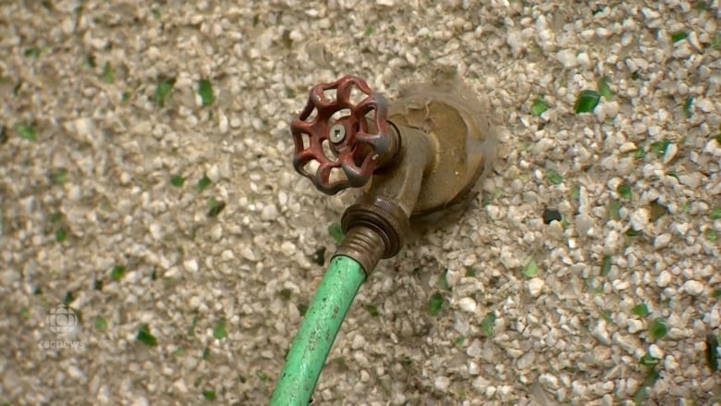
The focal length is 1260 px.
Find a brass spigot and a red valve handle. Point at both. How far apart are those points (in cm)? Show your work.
Brass spigot: at (391, 155), depth ≈ 63.7 cm
Red valve handle: at (343, 135), depth ≈ 61.9 cm
Difference across the image ≈ 2.6 cm
Depth difference = 63.7 - 61.9 = 1.8 cm
Straight-line distance = sqrt(difference across the image^2 + depth difference^2) = sqrt(2.6^2 + 1.8^2) = 3.2 cm
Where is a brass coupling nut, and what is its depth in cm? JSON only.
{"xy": [379, 222], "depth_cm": 63.5}
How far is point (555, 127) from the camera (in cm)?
66.7
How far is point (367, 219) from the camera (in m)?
0.637
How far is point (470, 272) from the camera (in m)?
0.675
